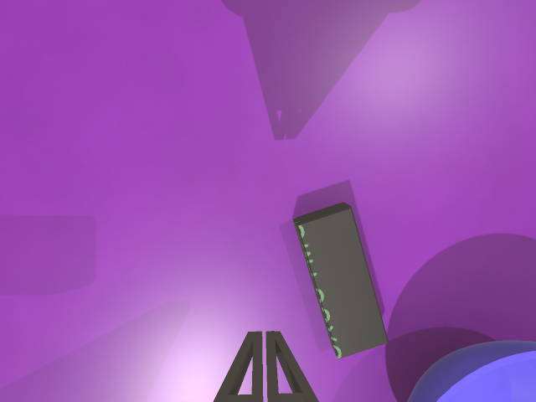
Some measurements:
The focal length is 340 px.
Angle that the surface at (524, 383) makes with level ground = 45°
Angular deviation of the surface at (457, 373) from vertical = 12°
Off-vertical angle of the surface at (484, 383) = 90°
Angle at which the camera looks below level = 80°
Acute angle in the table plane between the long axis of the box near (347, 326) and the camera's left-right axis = 72°
